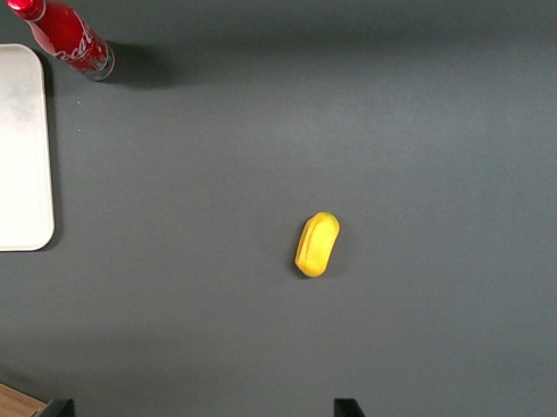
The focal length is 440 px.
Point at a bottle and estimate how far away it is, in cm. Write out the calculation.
Position in the image: (60, 32)
Edges: (41, 47), (76, 12)
Span in pixels = √((76 - 41)² + (47 - 12)²) = 49 px
Real span ≈ 5.0 cm
Depth = focal length × real span / span in pixels = 440 × 5.0 / 49 = 44.9 cm
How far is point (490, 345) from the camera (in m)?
0.60
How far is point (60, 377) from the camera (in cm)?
62.2
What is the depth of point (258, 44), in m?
0.55
